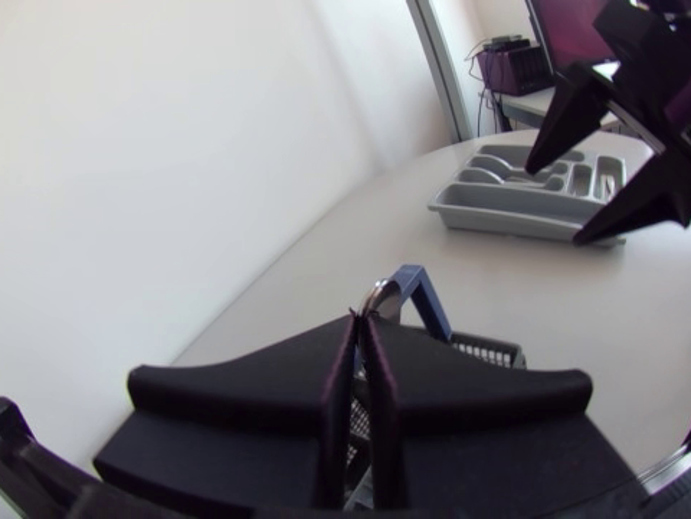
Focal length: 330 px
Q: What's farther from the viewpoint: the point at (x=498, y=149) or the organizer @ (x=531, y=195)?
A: The point at (x=498, y=149) is further.
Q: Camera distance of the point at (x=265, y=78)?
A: 26.5 inches or so.
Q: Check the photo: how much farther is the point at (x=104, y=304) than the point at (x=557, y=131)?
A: 12.1 inches, approximately.
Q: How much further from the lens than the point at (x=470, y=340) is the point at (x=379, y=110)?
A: The point at (x=379, y=110) is farther by 28.3 inches.
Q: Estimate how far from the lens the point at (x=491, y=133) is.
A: The depth is 53.1 inches.
